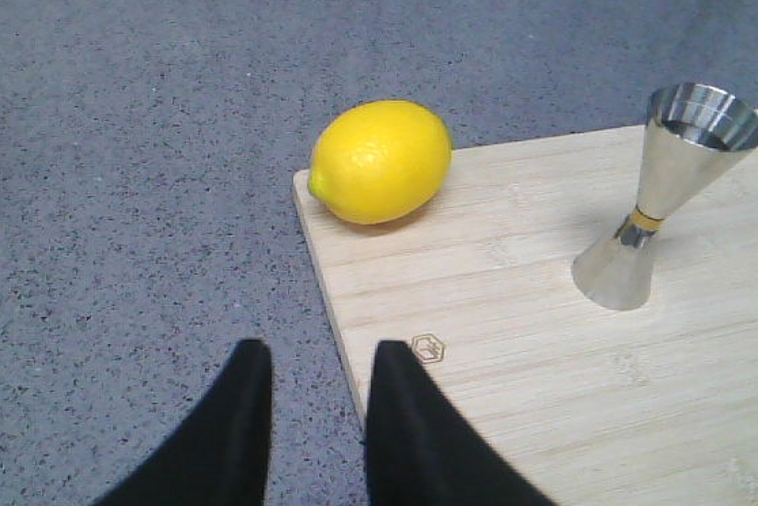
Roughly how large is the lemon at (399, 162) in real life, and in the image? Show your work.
Real size ≈ 7.6 cm
Edge pixels: (311, 162), (448, 162)
Apparent size = 448 - 311 = 137 px
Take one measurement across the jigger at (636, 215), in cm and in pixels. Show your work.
Real size ≈ 12.1 cm
Edge pixels: (583, 290), (724, 92)
Apparent size = √((724 - 583)² + (290 - 92)²) = 243 px
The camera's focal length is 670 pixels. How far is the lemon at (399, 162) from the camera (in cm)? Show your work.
Depth = focal length × real size / apparent size = 670 × 7.6 / 137 = 37.2 cm
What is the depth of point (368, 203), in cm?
35.6
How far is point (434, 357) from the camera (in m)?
0.332
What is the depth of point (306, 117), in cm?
48.7
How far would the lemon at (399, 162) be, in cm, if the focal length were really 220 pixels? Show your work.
Depth = focal length × real size / apparent size = 220 × 7.6 / 137 = 12.2 cm
